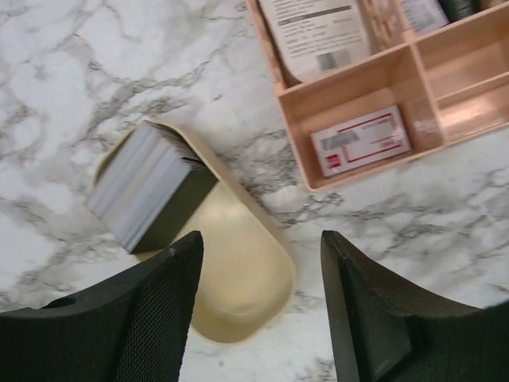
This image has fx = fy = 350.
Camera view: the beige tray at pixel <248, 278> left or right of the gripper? left
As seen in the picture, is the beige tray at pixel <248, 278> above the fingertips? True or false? false
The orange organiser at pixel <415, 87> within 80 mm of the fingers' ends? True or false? false
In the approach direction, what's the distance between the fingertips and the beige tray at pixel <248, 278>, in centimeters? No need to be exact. 6
